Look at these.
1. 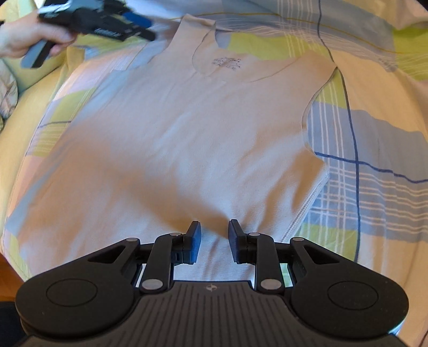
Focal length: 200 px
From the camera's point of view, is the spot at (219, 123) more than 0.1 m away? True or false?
True.
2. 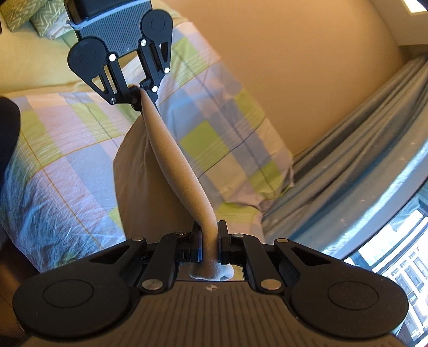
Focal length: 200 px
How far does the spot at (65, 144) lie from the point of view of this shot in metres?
0.337 m.
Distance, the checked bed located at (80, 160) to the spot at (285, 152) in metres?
0.847 m.
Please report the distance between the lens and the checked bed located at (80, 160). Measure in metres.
0.348 m.
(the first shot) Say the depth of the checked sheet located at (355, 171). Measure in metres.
0.161 m.
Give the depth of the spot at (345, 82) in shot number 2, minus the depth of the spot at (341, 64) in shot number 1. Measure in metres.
0.658 m.
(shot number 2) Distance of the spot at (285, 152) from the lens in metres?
0.917 m.
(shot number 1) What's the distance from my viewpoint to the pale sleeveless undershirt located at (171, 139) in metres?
0.200 m.
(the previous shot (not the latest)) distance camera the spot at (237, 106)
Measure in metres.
0.206 m.
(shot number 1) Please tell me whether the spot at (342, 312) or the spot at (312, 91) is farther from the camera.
The spot at (312, 91).
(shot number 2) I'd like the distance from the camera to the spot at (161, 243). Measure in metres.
0.085 m.
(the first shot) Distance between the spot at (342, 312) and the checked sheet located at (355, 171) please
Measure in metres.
0.166 m.
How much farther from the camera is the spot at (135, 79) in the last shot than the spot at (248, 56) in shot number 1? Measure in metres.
0.408 m.
